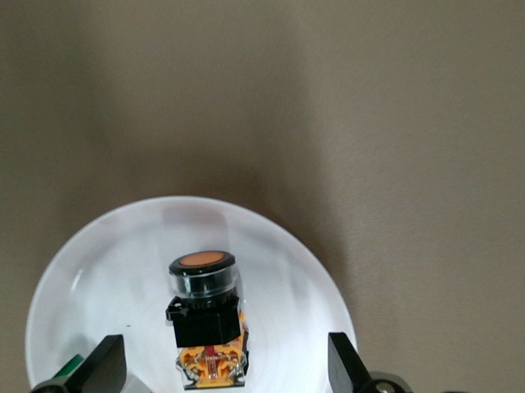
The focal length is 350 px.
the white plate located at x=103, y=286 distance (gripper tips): 8 cm
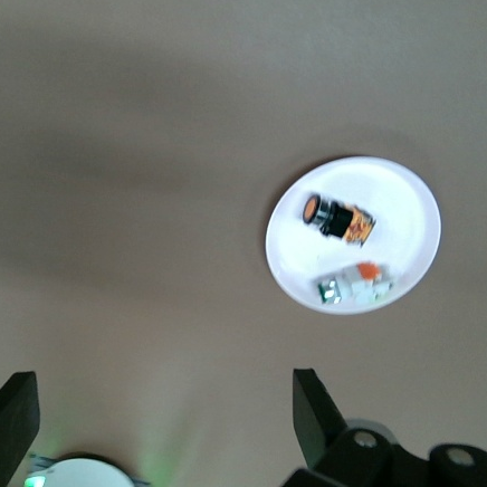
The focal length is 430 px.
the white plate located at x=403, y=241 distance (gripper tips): 40 cm
